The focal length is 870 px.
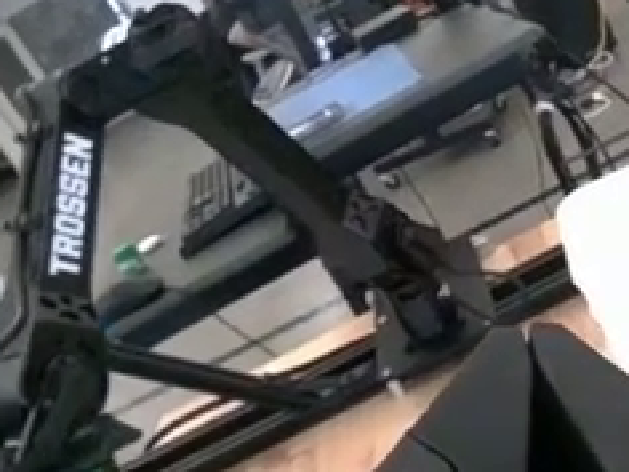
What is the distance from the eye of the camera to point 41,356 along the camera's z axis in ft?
1.698

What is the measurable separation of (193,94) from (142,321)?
653 millimetres

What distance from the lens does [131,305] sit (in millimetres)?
1266

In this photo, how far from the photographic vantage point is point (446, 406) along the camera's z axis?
0.078m

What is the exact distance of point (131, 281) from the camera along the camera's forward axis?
133.6 cm

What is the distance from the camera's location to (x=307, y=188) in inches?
28.37

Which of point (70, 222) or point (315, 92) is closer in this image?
point (70, 222)

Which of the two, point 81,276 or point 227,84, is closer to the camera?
point 81,276

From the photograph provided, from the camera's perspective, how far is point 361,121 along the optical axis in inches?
46.25

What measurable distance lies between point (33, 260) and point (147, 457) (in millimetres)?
444

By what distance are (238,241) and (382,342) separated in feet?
1.588

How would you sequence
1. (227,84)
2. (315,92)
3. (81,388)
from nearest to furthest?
1. (81,388)
2. (227,84)
3. (315,92)

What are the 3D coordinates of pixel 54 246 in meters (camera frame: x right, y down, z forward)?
(-0.155, 0.006, 0.551)

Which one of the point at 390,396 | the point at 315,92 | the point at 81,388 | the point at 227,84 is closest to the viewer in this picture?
the point at 81,388

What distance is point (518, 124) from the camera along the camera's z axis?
383.7 cm

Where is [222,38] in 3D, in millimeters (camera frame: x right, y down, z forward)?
(-66, -146, 650)

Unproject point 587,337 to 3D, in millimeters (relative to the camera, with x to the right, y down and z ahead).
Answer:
(233, 87, 711)

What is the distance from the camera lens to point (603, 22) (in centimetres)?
392.8

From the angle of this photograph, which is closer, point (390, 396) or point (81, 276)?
point (81, 276)

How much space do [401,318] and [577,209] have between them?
0.335 m

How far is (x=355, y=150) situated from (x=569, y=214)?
2.144 feet

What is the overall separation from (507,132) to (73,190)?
135.82 inches

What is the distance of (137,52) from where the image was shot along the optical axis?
1.989ft
